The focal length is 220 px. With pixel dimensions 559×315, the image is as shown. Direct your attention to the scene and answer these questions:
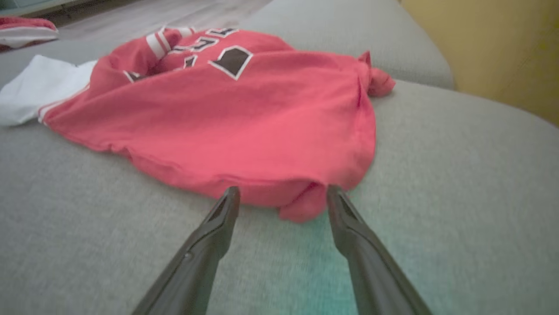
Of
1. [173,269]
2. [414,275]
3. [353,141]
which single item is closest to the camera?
[173,269]

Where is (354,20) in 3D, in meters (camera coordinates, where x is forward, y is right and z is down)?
(0.540, 0.191, -0.394)

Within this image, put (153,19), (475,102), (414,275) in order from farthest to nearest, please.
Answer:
(153,19), (475,102), (414,275)

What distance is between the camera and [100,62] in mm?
177

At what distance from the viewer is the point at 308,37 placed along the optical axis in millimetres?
471

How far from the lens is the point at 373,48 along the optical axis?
45.4 cm

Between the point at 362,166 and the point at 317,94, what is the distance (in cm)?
9.0

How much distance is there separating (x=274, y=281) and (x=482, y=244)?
136mm

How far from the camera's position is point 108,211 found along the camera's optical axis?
0.13 meters

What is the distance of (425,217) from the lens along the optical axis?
144mm

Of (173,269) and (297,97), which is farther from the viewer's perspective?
(297,97)

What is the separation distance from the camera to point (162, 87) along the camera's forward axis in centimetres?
17.0

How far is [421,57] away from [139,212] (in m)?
0.58

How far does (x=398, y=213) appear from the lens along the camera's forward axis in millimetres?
144

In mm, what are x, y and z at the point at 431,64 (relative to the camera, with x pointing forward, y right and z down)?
(448, 325, -237)

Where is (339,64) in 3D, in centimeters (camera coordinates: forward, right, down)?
(24.0, 6.7, -12.3)

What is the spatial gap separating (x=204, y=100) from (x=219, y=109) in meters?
0.01

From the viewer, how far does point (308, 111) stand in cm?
18.4

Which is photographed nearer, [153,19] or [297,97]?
[297,97]

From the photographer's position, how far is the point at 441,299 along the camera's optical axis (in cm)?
11.3

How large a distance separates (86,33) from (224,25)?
997mm

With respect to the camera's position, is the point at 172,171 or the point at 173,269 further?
the point at 172,171

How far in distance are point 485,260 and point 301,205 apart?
12.0cm
